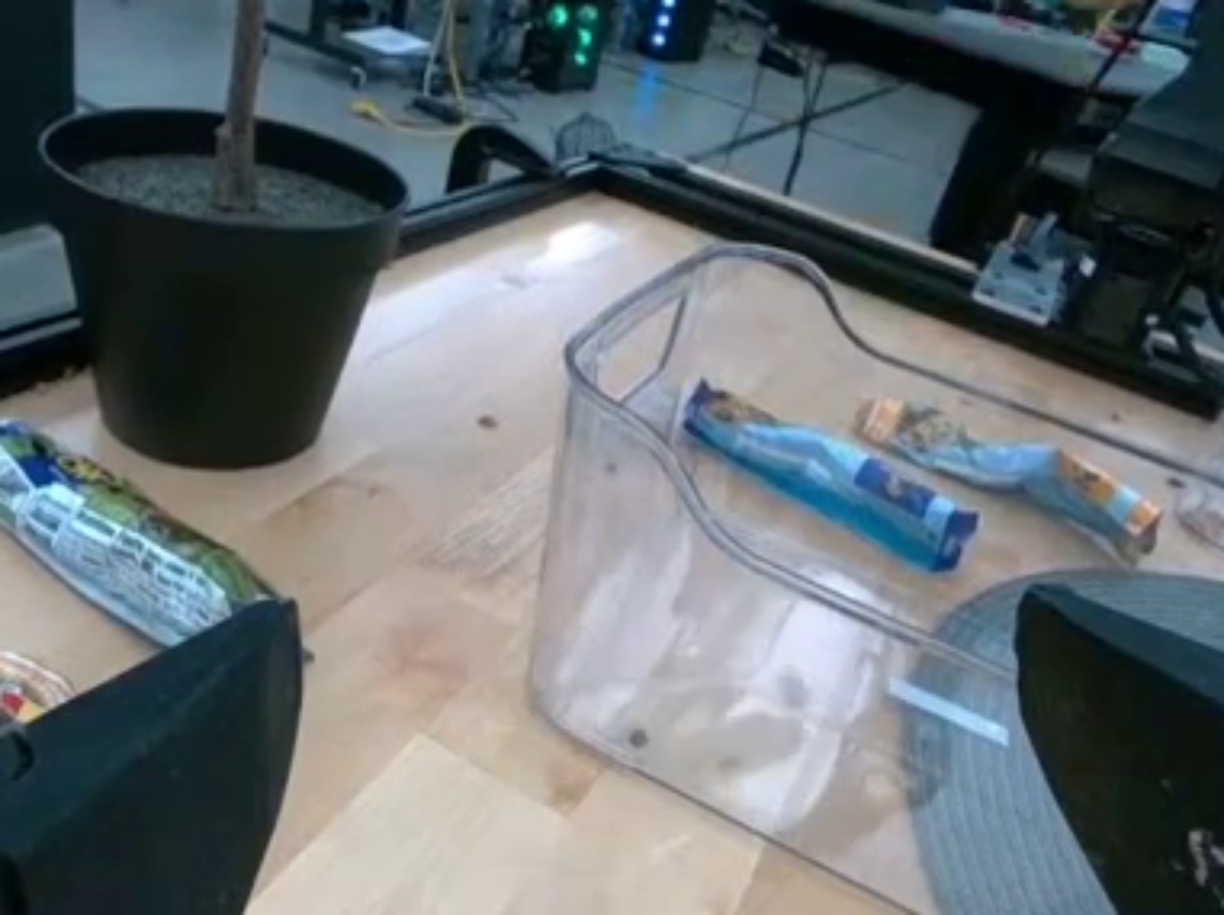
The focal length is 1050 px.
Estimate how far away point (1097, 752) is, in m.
0.092
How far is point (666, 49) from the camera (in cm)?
568.3
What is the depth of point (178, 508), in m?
0.358
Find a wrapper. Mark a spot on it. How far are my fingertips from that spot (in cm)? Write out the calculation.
Where the fingertips would meet: pixel (652, 626), depth: about 11.0 cm
Wrapper: pixel (798, 460), depth: about 44.1 cm
Forward = object depth - fingertip depth = 44.1 - 11.0 = 33.1 cm
Right of the fingertips: about 9.2 cm
Down from the fingertips: about -1.2 cm
Total distance = sqrt(forward^2 + right^2 + down^2) = sqrt(33.1^2 + 9.2^2 + (-1.2)^2) = 34.4 cm
